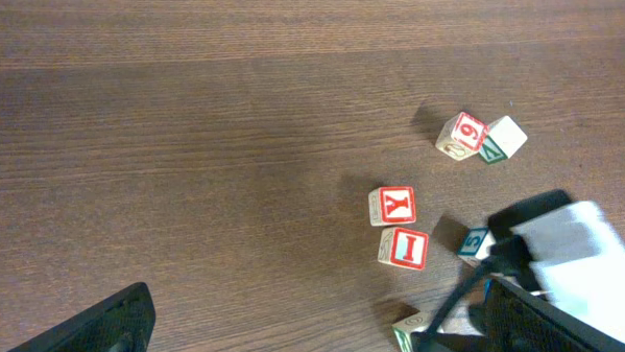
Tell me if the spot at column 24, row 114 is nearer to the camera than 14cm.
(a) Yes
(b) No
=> (b)
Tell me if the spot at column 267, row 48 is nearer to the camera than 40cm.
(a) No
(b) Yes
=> (b)
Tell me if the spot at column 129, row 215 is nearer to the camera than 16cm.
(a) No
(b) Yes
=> (a)
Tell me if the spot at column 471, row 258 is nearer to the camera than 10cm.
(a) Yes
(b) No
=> (b)
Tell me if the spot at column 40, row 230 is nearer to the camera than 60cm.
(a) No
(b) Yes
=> (b)
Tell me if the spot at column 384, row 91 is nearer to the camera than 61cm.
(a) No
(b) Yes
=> (b)
